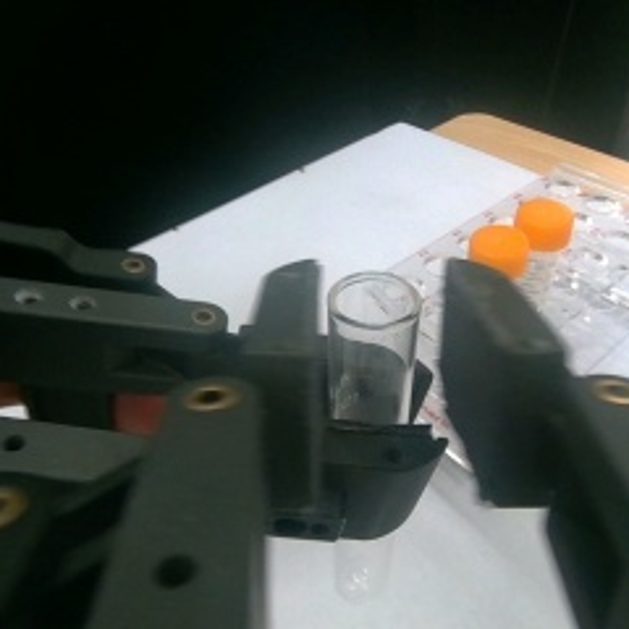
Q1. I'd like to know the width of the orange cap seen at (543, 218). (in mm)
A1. 18 millimeters

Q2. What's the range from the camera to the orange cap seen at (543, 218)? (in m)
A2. 0.207 meters

